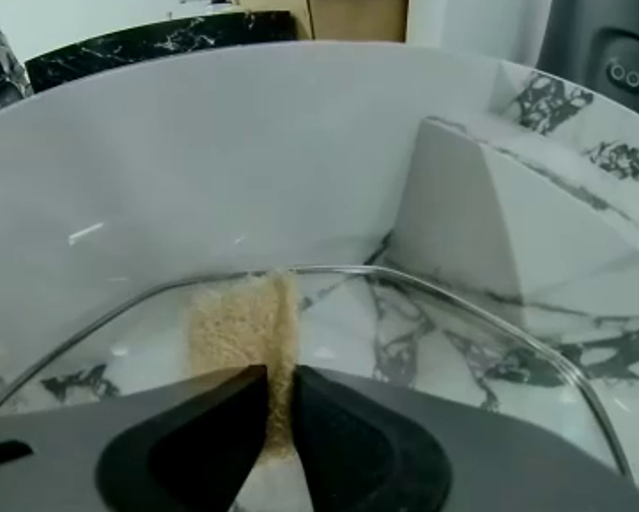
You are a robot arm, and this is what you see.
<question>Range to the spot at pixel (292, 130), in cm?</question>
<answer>11.2cm.</answer>
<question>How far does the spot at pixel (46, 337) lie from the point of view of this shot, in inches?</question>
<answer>4.1in.</answer>
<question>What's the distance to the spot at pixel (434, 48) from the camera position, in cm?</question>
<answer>12.0cm.</answer>
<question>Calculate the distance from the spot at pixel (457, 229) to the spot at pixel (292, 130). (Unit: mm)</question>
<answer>112mm.</answer>
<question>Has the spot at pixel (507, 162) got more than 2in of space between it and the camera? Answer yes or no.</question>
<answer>Yes.</answer>
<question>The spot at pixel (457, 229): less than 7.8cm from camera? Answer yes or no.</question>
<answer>No.</answer>
